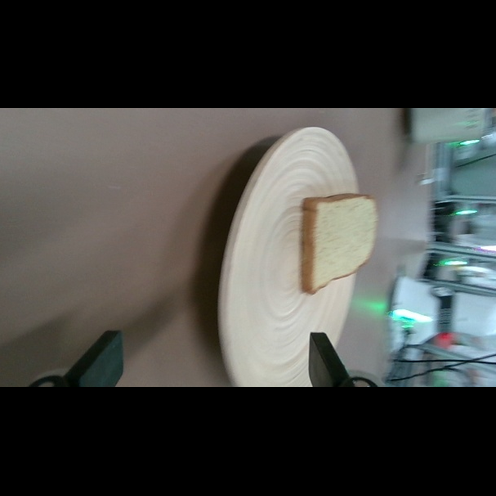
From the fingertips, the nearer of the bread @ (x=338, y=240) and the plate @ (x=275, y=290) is the plate.
